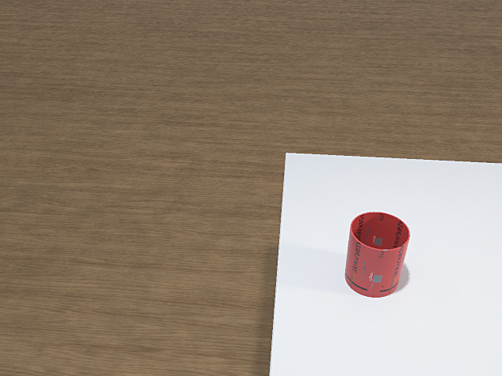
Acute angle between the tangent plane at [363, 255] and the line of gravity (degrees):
1 degree
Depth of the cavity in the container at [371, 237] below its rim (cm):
9.9 cm
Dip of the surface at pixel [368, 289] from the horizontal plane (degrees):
88 degrees
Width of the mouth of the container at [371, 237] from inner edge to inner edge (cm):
8.6 cm
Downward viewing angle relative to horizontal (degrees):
37 degrees
